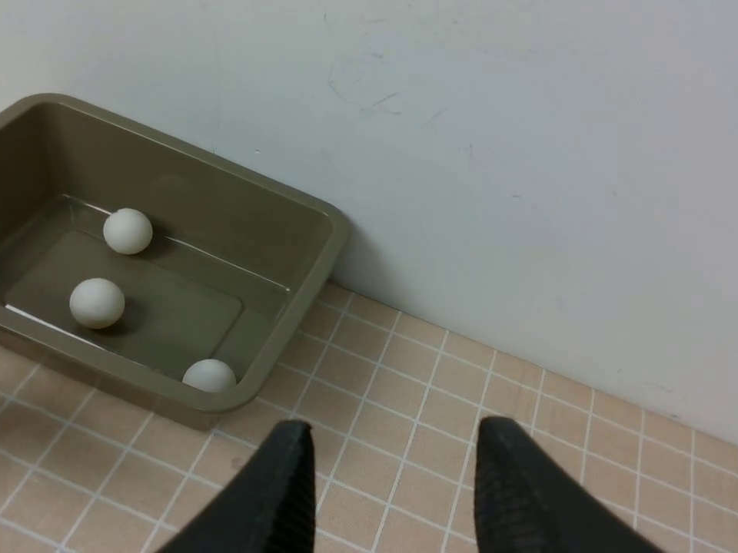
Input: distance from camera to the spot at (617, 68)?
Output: 45.4 cm
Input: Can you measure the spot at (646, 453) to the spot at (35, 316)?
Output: 53.3 cm
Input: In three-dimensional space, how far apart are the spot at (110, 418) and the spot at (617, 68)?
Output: 43.4 cm
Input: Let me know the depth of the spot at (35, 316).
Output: 56.7 cm
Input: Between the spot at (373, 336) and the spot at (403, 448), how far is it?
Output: 11.3 cm
